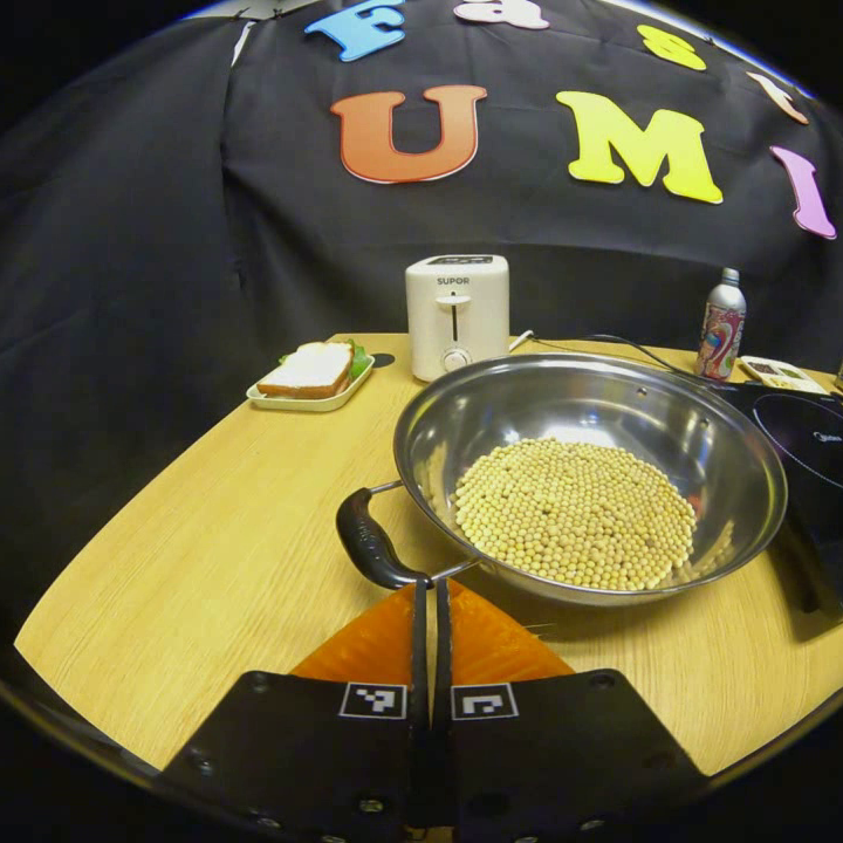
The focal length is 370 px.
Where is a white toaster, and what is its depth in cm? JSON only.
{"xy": [458, 282], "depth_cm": 36.8}
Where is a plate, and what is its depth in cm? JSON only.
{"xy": [312, 405], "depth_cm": 39.6}
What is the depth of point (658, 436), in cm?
28.7
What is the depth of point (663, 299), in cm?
60.6
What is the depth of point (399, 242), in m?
0.615
